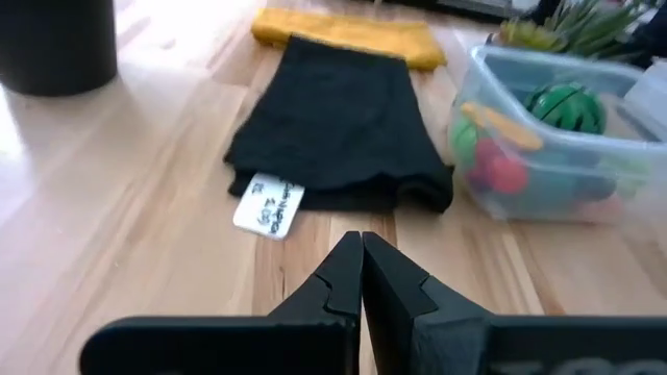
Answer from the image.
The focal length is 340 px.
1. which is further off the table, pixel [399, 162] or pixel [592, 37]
pixel [592, 37]
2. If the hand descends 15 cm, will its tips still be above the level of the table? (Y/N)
N
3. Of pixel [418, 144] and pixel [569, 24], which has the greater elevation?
pixel [569, 24]
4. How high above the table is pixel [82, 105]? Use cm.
0.0 cm
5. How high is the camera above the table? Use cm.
17.0 cm
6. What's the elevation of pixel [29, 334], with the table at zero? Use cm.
0.0 cm
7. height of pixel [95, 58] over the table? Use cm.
2.7 cm
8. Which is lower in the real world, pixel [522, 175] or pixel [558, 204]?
pixel [558, 204]
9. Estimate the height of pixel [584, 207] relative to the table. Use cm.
2.6 cm
